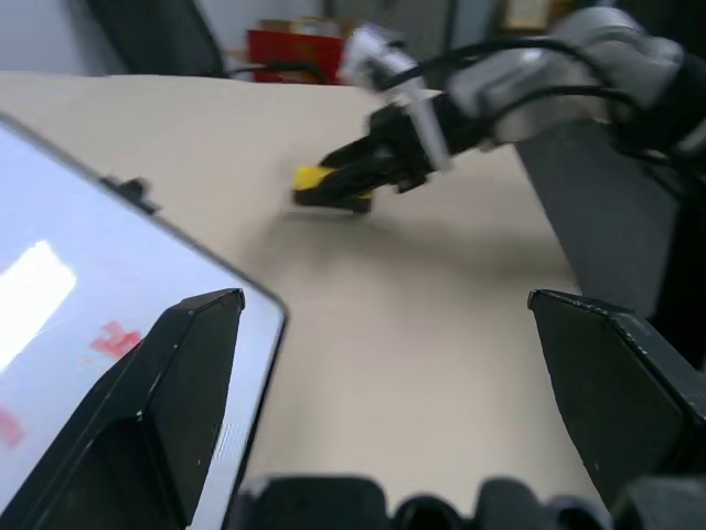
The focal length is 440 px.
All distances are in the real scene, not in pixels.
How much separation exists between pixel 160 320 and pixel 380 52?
0.262 metres

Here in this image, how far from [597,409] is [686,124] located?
0.301m

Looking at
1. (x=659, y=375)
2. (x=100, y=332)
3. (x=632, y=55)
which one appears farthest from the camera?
(x=632, y=55)

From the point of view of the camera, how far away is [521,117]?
30.1 centimetres

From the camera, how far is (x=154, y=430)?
0.060 meters

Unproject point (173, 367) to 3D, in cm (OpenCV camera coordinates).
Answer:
(-2.7, 1.5, 6.5)

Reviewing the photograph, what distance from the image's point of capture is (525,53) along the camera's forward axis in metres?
0.281

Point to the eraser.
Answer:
[312,178]

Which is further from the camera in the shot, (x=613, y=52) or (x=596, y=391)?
(x=613, y=52)

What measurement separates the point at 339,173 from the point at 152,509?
0.971 ft

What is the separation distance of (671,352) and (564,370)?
24mm

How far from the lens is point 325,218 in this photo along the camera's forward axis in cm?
39.5

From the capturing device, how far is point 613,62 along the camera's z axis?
0.899 feet

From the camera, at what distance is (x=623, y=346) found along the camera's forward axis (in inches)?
2.74

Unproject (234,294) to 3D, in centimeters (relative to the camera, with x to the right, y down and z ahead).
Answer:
(-2.8, 0.7, 10.3)

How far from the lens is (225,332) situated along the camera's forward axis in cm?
9.3

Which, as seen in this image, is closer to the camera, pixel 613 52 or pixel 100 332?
pixel 100 332

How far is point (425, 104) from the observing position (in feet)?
0.968

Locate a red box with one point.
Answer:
(293, 43)
